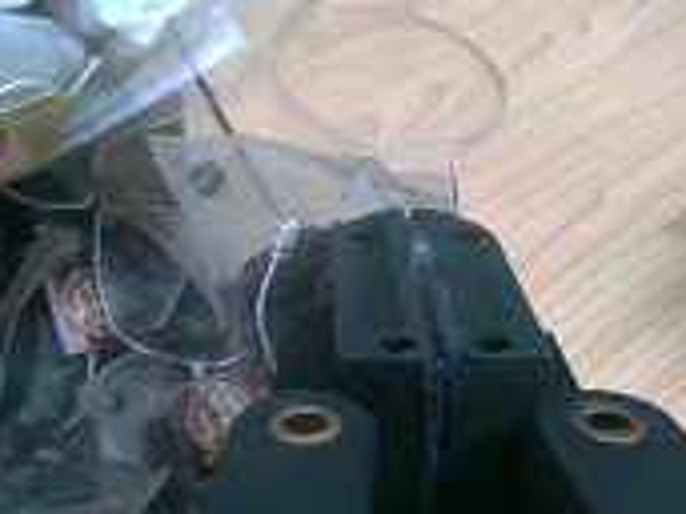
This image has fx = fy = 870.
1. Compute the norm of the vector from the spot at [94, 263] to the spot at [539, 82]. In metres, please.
0.303
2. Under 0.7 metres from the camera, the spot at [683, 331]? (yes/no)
Yes
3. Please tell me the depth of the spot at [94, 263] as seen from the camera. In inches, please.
7.6
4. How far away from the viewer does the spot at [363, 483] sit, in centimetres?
6.7
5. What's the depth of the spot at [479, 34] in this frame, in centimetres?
46.1
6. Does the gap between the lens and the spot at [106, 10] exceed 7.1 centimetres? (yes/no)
Yes
